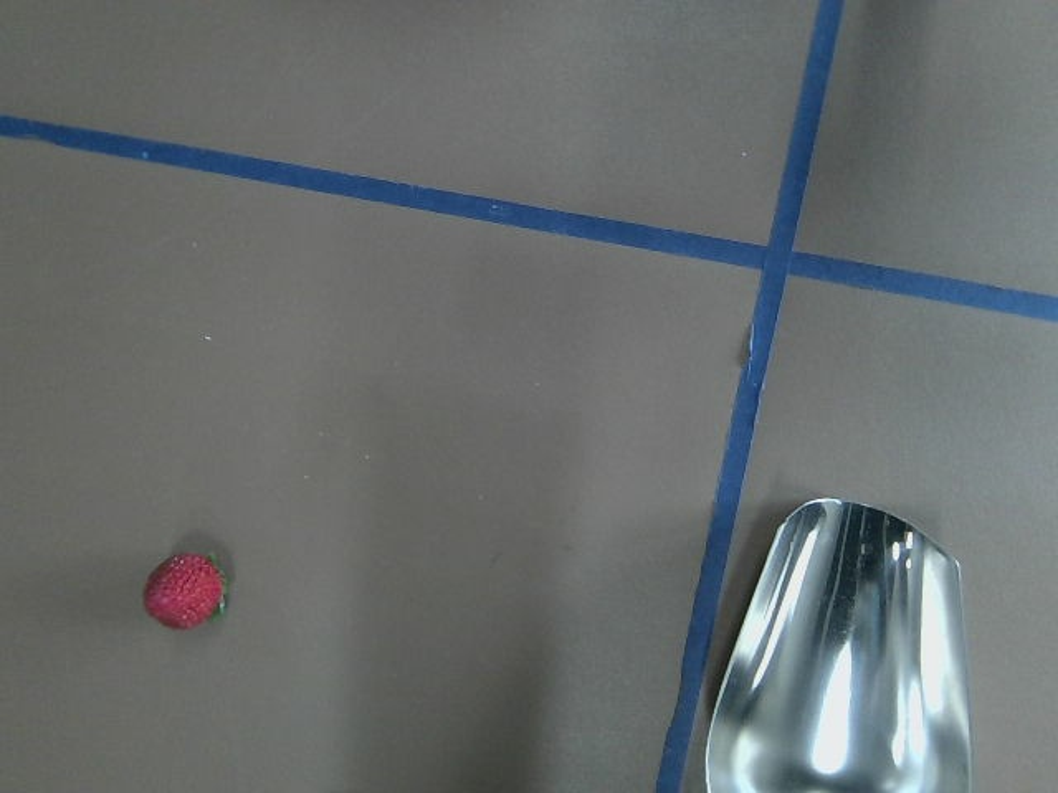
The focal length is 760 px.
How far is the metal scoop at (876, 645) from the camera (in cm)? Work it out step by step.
True size ≈ 8.9 cm
Endpoints: (736, 645), (964, 645)
Size in pixels = 964 − 736 = 228 px
Distance from the camera = focal length × true size / size in pixels = 760 × 8.9 / 228 = 29.7 cm
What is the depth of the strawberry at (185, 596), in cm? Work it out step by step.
True size ≈ 3.1 cm
Endpoints: (185, 554), (185, 628)
Size in pixels = 628 − 554 = 74 px
Distance from the camera = focal length × true size / size in pixels = 760 × 3.1 / 74 = 31.8 cm
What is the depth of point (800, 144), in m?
0.32
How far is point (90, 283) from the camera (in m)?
0.35
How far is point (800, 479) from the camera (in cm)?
32.3
